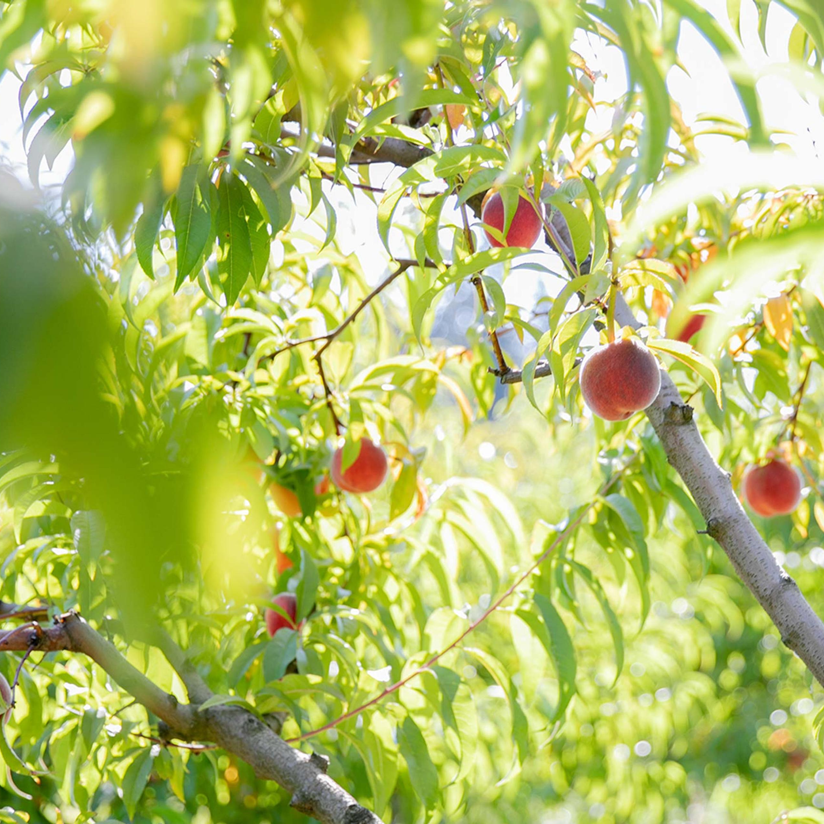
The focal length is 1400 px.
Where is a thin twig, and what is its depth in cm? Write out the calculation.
Position in the image: (480, 618)
Opposite edges: (287, 741), (636, 457)
Size in the image = √((636 − 287)² + (741 − 457)²) = 450 px
True size ≈ 45.5 cm
Depth = focal length × true size / size in the image = 1400 × 45.5 / 450 = 141.6 cm
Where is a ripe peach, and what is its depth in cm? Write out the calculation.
Position in the image: (619, 378)
Opposite edges: (586, 407), (650, 352)
Size in the image = √((650 − 586)² + (407 − 352)²) = 84 px
True size ≈ 6.7 cm
Depth = focal length × true size / size in the image = 1400 × 6.7 / 84 = 111.7 cm
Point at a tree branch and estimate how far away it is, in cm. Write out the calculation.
Position in the image: (353, 313)
Opposite edges: (266, 357), (431, 261)
Size in the image = √((431 − 266)² + (357 − 261)²) = 191 px
True size ≈ 18.3 cm
Depth = focal length × true size / size in the image = 1400 × 18.3 / 191 = 134.1 cm
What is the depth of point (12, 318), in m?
0.58
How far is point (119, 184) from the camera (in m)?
0.62
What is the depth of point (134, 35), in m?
0.60
